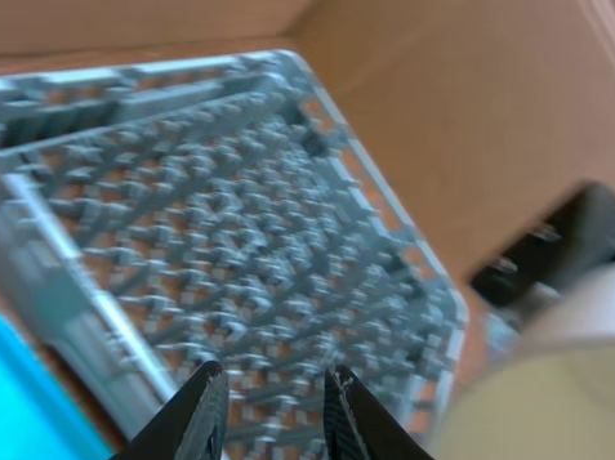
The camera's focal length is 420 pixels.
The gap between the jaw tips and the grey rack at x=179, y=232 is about 14.7 in.
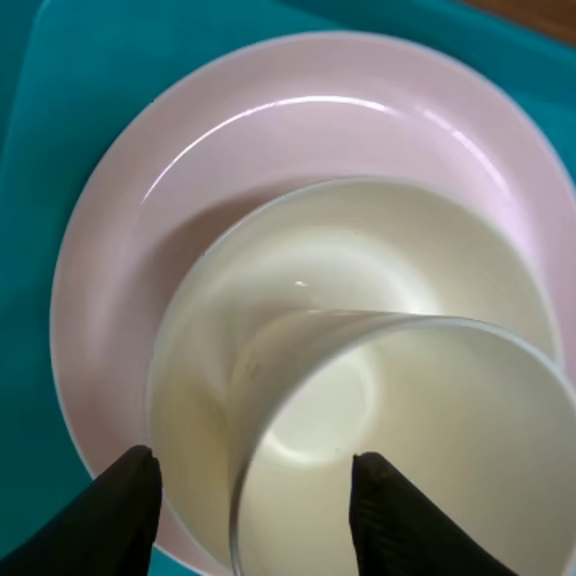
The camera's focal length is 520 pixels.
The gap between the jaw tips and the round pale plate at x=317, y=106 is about 4.7 in.
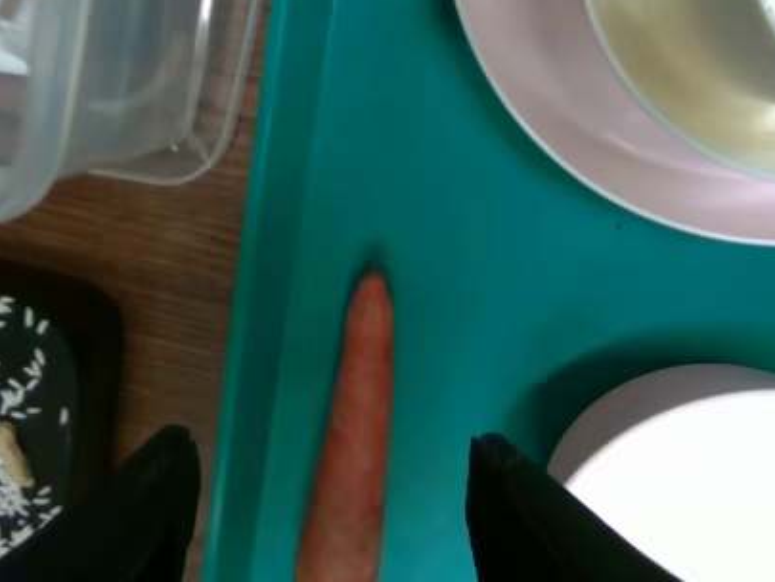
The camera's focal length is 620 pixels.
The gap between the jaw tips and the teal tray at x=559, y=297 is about 5.0 in.
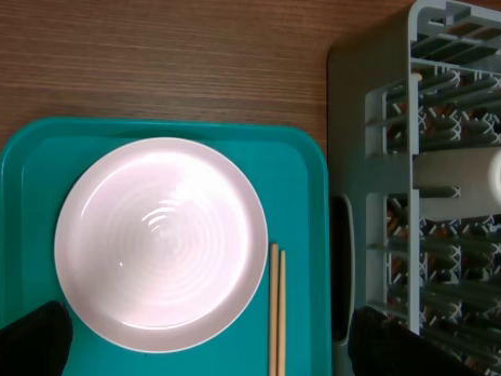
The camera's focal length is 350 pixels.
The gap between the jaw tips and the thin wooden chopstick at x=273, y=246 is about 10.4 in.
